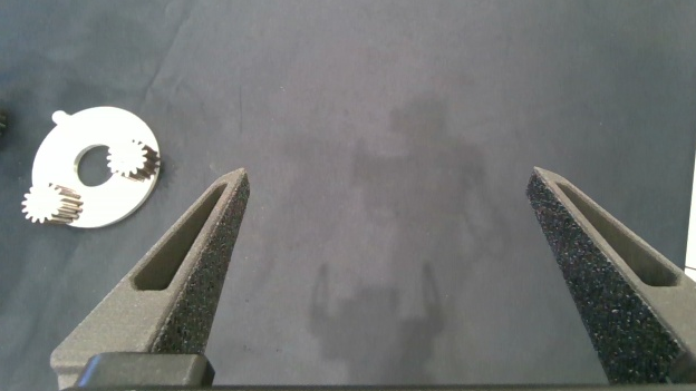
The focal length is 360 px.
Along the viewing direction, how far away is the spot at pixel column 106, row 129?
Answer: Approx. 0.412 m.
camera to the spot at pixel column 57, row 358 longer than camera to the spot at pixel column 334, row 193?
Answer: No.
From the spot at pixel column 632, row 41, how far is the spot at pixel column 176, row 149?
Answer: Approx. 0.545 m.
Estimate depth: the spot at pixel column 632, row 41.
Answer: Approx. 0.415 m.
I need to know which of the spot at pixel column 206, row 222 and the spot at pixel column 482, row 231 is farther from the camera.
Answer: The spot at pixel column 482, row 231.
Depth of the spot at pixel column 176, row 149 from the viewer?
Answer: Approx. 0.415 m.
